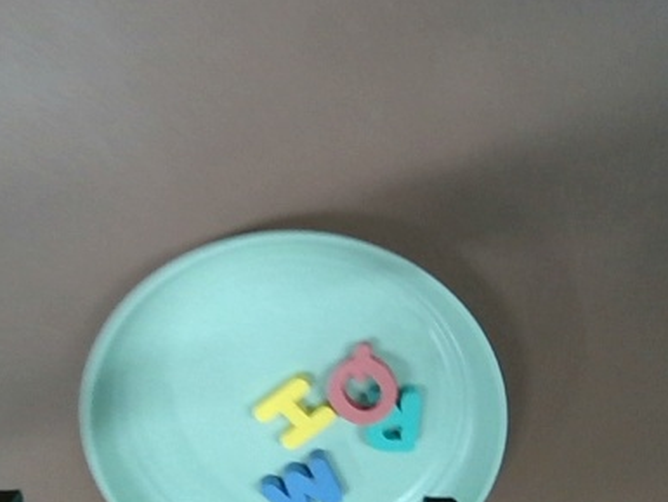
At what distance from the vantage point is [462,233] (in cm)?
31.6

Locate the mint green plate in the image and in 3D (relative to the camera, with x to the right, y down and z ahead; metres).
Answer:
(176, 372), at (-0.079, 0.061, 0.327)

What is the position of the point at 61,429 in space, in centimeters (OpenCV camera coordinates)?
(-14.4, 9.4, 33.9)

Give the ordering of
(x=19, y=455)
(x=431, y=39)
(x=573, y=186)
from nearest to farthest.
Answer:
(x=431, y=39) < (x=573, y=186) < (x=19, y=455)

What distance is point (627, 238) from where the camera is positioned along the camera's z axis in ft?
1.051

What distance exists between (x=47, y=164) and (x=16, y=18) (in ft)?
0.206

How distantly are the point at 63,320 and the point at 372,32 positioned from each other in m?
0.198

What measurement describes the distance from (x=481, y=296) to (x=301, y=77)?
0.433 feet

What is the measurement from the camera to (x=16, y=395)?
33.1cm

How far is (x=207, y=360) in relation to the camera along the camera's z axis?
0.326m

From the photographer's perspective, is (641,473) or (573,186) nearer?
(573,186)

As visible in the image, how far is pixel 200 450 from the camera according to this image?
1.123 feet

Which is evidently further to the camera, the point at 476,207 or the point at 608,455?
the point at 608,455

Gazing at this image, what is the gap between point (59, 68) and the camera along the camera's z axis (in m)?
0.284

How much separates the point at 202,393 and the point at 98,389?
5.2 centimetres

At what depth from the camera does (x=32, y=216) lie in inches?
11.92

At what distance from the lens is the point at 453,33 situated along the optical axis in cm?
28.9

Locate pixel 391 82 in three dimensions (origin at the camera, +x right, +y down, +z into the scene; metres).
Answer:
(0.024, -0.072, 0.293)
